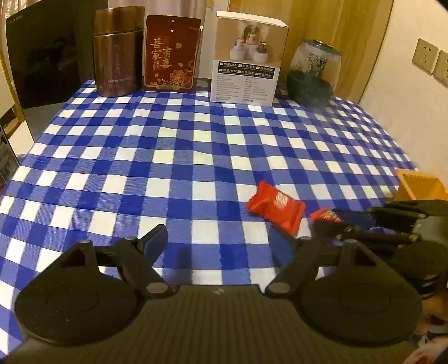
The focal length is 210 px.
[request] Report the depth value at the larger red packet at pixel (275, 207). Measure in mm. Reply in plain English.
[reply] The larger red packet at pixel (275, 207) has a depth from the camera of 219 millimeters.
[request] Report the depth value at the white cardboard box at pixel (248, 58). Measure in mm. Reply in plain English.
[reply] The white cardboard box at pixel (248, 58) has a depth from the camera of 346 millimeters.
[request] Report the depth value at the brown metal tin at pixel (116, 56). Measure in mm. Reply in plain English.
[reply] The brown metal tin at pixel (116, 56) has a depth from the camera of 326 millimeters.
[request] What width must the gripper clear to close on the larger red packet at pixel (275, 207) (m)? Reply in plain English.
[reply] The breadth of the larger red packet at pixel (275, 207) is about 0.036 meters.
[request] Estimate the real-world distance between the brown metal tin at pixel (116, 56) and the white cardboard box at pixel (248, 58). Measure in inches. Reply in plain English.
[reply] In the real scene, the brown metal tin at pixel (116, 56) and the white cardboard box at pixel (248, 58) are separated by 10.1 inches, point to point.
